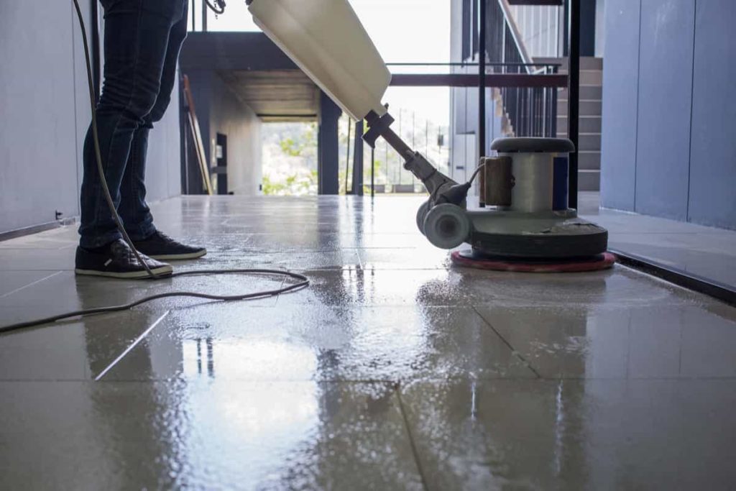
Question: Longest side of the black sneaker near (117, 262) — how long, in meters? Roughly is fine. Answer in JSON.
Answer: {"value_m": 0.3}

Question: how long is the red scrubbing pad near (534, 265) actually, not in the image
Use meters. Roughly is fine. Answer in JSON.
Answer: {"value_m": 0.4}

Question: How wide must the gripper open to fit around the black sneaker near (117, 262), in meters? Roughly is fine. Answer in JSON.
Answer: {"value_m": 0.1}

